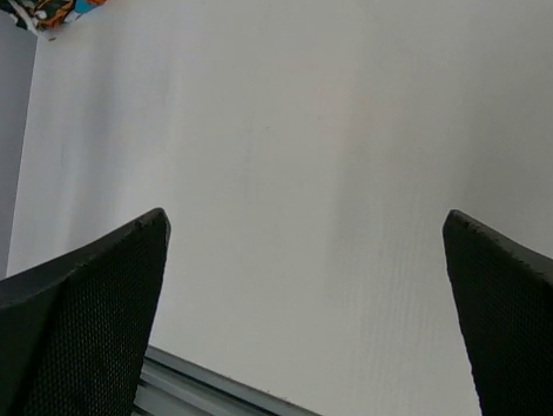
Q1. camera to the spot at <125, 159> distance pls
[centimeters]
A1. 59.6 centimeters

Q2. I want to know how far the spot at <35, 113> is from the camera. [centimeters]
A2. 78.4 centimeters

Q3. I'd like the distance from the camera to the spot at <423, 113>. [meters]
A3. 0.357 meters

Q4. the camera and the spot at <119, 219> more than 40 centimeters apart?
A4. Yep

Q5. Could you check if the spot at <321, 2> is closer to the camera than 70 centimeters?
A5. Yep

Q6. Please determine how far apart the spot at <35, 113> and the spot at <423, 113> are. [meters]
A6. 0.682 meters

